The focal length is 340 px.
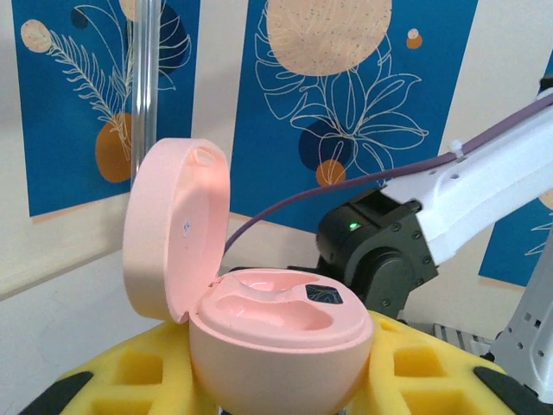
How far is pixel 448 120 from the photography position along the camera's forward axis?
604 mm

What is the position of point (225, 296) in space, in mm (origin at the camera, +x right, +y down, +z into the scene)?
(-11, 19, 73)

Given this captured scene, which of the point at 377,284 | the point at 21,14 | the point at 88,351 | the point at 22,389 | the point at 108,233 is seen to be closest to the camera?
the point at 377,284

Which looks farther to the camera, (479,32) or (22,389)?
(479,32)

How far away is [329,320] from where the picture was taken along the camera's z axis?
67 mm

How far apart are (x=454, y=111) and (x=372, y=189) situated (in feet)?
1.406

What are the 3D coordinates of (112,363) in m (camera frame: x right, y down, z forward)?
(-0.032, 0.030, 0.065)

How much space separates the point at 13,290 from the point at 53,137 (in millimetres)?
289

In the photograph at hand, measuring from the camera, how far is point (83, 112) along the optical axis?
67.2 cm

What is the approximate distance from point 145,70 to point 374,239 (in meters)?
0.736

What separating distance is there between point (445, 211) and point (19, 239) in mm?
690

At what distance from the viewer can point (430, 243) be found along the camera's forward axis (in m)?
0.233

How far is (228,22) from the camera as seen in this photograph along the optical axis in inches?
27.78

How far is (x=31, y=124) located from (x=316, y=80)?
522 mm

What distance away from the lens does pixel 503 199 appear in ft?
0.797

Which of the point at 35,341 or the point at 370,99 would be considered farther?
the point at 370,99

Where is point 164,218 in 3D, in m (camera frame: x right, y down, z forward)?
(-0.019, 0.002, 0.056)

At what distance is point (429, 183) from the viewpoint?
0.804 ft

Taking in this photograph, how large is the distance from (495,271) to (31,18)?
0.916m

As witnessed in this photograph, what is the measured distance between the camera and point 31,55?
0.558m

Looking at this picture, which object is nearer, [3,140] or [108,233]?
[3,140]

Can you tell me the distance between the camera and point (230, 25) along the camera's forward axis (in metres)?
0.706

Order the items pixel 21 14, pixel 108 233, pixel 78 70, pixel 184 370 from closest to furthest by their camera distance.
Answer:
pixel 184 370 → pixel 21 14 → pixel 78 70 → pixel 108 233
